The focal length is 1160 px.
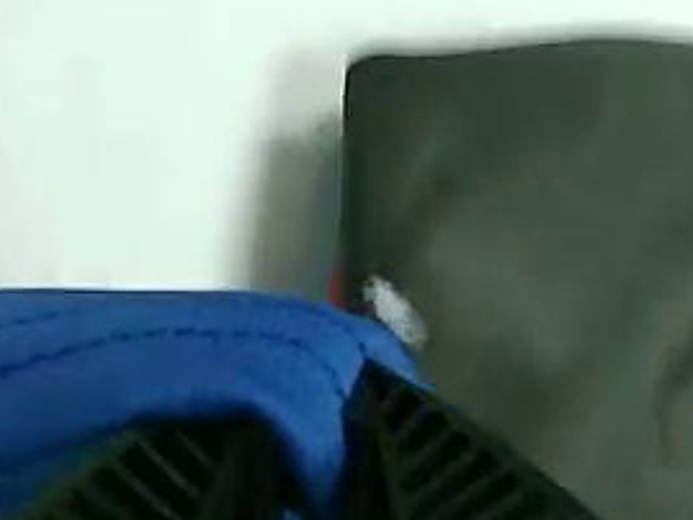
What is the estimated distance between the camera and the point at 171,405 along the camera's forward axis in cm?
12.9

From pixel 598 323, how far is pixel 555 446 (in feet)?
0.11

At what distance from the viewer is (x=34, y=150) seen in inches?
12.13

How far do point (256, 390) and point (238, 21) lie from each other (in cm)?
22.3

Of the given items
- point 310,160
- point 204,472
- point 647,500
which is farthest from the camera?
point 310,160

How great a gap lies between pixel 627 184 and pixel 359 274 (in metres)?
0.07

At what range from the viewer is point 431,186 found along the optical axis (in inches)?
10.72

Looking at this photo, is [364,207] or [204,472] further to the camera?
[364,207]

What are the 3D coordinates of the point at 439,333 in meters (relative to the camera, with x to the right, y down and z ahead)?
(0.020, 0.016, 0.256)

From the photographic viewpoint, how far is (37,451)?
0.447 ft

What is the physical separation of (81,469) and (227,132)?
21.6 centimetres

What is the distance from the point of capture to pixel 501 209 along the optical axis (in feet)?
0.89

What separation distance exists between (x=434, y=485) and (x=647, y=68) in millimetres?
200

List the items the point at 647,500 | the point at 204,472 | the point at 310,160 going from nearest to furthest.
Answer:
the point at 204,472 → the point at 647,500 → the point at 310,160

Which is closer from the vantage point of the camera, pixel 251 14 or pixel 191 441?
pixel 191 441

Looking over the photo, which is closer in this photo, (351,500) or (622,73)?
(351,500)

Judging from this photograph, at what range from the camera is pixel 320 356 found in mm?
133

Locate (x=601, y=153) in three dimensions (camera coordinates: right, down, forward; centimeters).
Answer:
(6.2, -2.6, 27.8)

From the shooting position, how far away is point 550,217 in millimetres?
271

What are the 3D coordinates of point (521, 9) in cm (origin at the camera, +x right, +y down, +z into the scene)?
(5.4, -7.7, 35.2)

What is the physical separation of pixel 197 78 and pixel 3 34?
5.3 centimetres

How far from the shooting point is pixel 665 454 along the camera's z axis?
253 mm

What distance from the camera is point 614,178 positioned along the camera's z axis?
0.907ft
